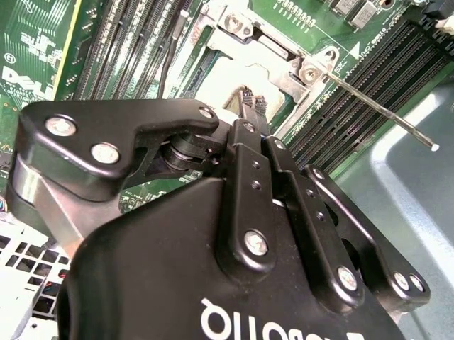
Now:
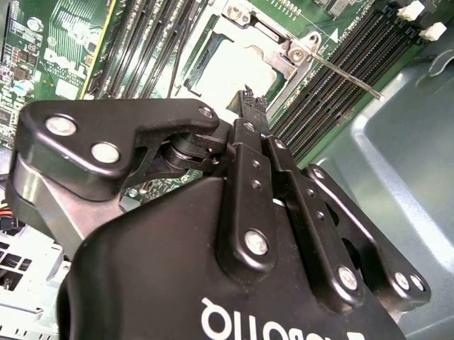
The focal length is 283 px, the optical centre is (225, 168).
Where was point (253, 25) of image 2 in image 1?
[257, 39]
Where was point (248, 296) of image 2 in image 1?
on the gripper
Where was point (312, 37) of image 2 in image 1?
[328, 53]
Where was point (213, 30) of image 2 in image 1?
[207, 45]
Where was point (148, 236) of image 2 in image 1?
on the gripper
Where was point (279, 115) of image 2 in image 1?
[287, 140]
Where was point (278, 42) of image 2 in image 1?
[287, 59]
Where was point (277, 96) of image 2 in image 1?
[285, 122]
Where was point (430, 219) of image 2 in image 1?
out of view
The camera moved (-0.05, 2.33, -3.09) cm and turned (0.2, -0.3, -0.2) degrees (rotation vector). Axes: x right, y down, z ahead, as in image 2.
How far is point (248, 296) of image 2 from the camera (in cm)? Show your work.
In image 1: it moves with the camera, so can't triangulate
Estimated depth: about 6.4 cm
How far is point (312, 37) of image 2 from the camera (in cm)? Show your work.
In image 1: (328, 53)
Lens distortion: small
With the camera's turn undone = (328, 53) rotated by (-0.2, 0.3, 0.2) degrees = (330, 54)
Parallax in x = 330 - 312 = 18 px
Pixels from centre = 330 - 225 = 105 px
Depth = (focal length * move right - pixels from centre * move ahead) / parallax = (283 * (-0.05) - 105 * (-3.09)) / 18 = (-14.15 - (-324.45)) / 18 = 310.3 / 18 = 17.2 cm
